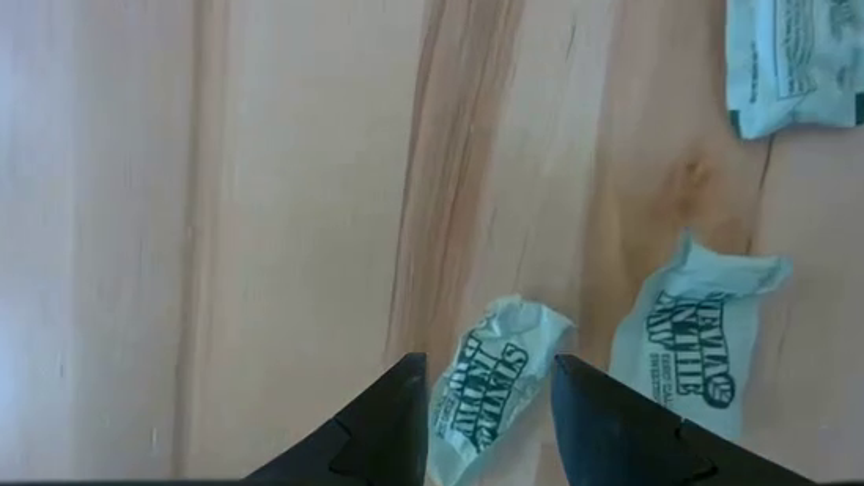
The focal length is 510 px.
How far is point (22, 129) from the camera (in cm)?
12.9
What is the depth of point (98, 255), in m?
0.133
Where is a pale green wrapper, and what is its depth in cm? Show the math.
Pixel: (491, 379)
Endpoints: (444, 372), (518, 413)
Span in the image = sqrt((518 - 444)^2 + (413 - 372)^2) = 85 px
Physical span: about 2.1 cm
Distance = focal length * physical span / span in the image = 510 * 2.1 / 85 = 12.6 cm
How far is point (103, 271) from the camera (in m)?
0.134
